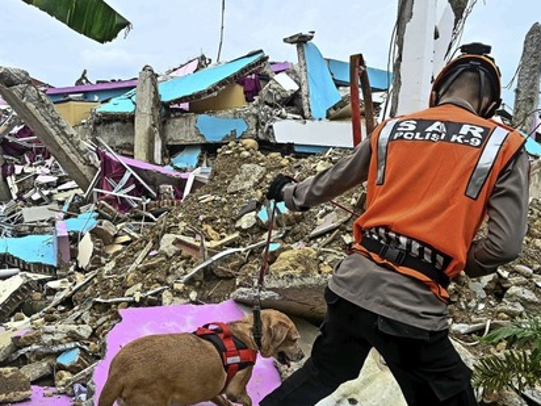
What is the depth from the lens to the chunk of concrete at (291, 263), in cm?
398.6
